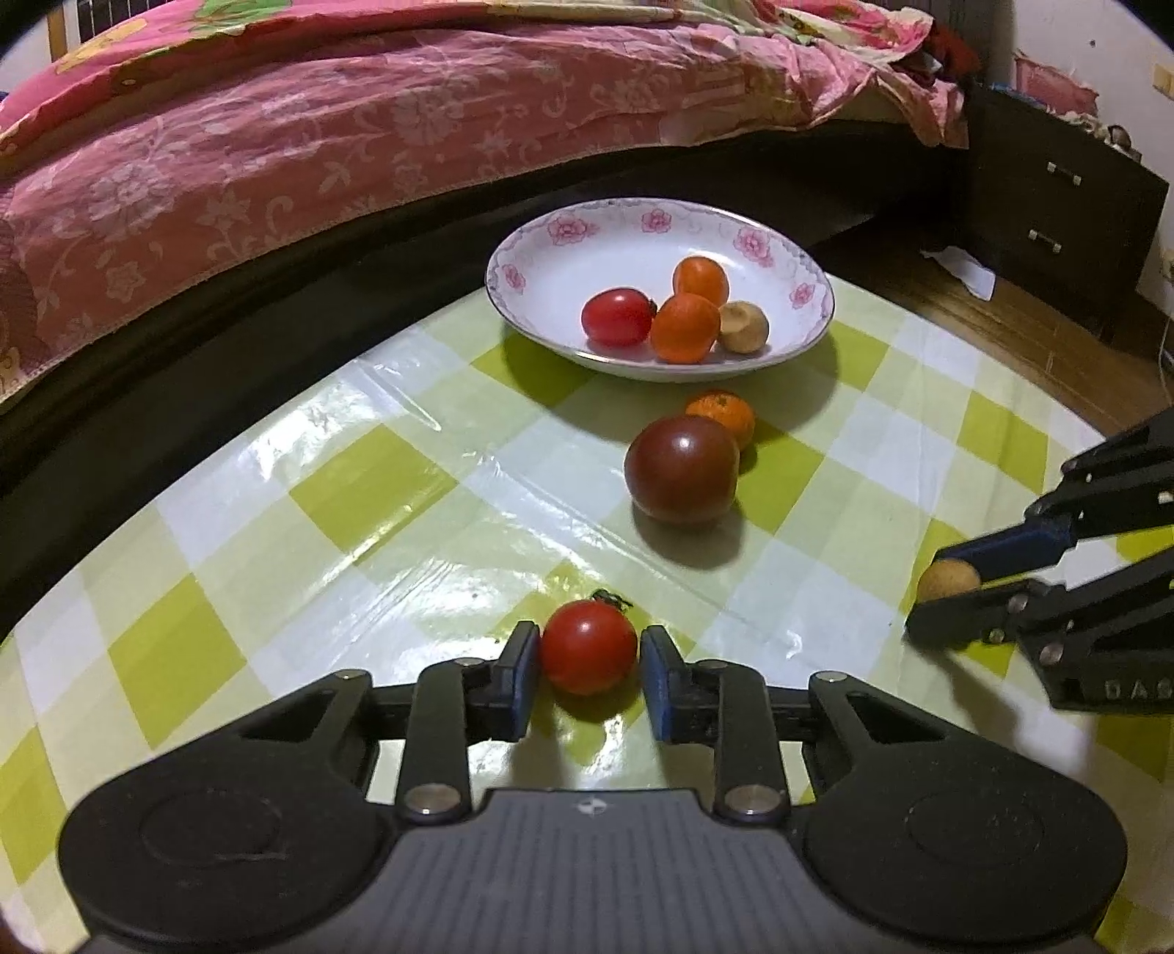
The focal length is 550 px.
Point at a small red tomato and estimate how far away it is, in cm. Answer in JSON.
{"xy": [588, 646], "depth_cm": 14.2}
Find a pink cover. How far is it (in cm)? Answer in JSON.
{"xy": [293, 147], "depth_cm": 19.3}
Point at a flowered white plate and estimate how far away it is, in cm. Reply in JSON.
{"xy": [660, 221], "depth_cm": 31.9}
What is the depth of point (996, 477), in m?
0.21
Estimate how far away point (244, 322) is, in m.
0.22
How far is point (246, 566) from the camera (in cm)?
18.8
